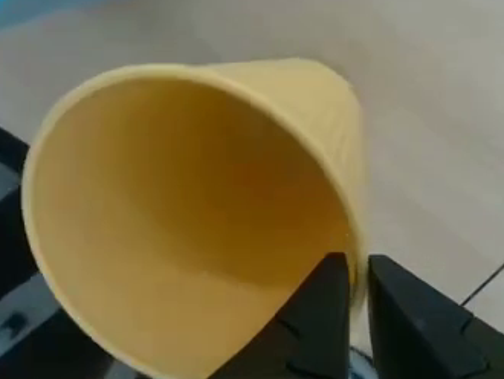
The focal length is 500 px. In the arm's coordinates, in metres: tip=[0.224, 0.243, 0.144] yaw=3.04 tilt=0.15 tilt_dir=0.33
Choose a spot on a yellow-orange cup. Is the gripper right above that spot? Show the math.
Yellow-orange cup: pixel (187, 207)
Going straight down, the gripper lands at: (383, 113)
Offset right in the picture ≈ -0.062 m
Offset up in the picture ≈ -0.012 m
Picture right, in the arm's axes = (cos(yaw), sin(yaw)) = (cos(3.04), sin(3.04)) = (-0.995, 0.101)
Picture up, in the arm's axes = (-sin(yaw), cos(yaw)) = (-0.101, -0.995)
Move = offset right × picture right + offset up × picture up = -0.062 × (-0.995, 0.101) + (-0.012) × (-0.101, -0.995) = (0.063, 0.006) m
Goal = tip + move = (0.224, 0.243) + (0.063, 0.006) = (0.287, 0.249) m
Length of the move = √(0.063² + 0.006²) = 0.063 m
Lined up (within 0.02 m)? 0.063 ≥ 0.02, so no
